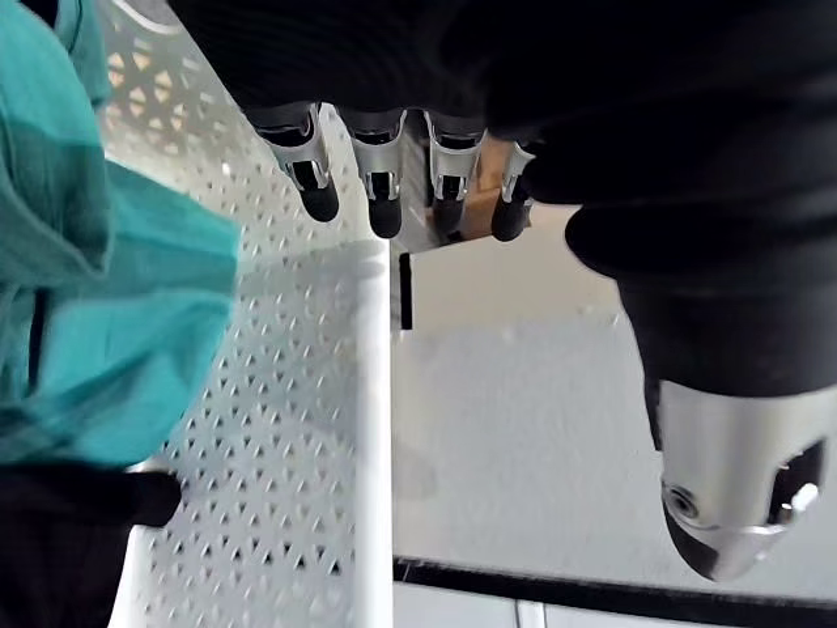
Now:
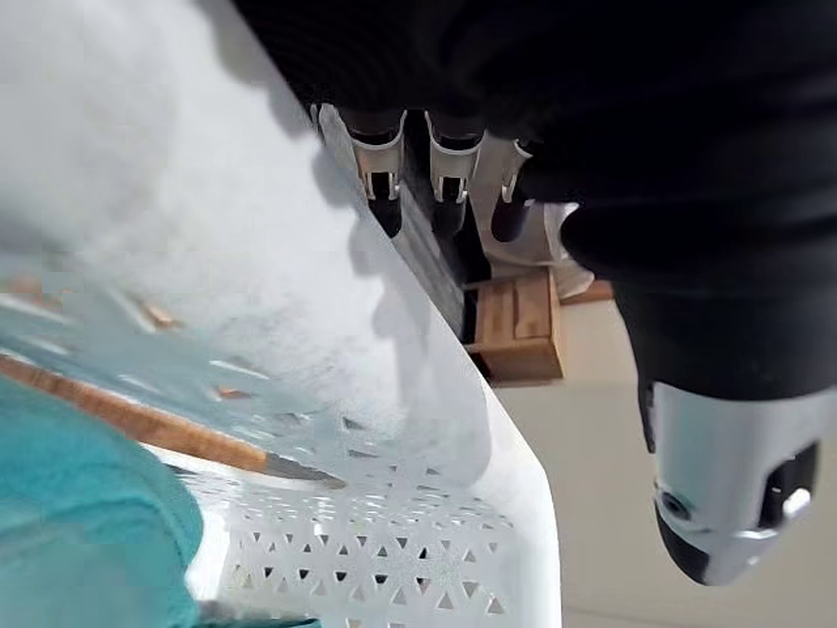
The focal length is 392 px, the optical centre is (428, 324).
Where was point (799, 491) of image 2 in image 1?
on the gripper
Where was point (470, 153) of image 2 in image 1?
on the gripper
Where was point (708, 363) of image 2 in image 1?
on the gripper
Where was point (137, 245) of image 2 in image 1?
out of view
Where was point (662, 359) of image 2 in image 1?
on the gripper
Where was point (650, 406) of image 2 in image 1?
on the gripper
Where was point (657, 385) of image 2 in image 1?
on the gripper
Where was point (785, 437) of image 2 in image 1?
on the gripper
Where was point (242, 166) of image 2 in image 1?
out of view
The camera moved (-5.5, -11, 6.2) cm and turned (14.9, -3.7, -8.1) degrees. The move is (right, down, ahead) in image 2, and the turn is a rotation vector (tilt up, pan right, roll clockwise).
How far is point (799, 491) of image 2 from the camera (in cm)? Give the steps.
Same point in image 1: it moves with the camera, so can't triangulate
Depth ≈ 8.0 cm
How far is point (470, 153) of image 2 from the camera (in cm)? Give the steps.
Same point in image 1: it moves with the camera, so can't triangulate
Depth ≈ 16.3 cm
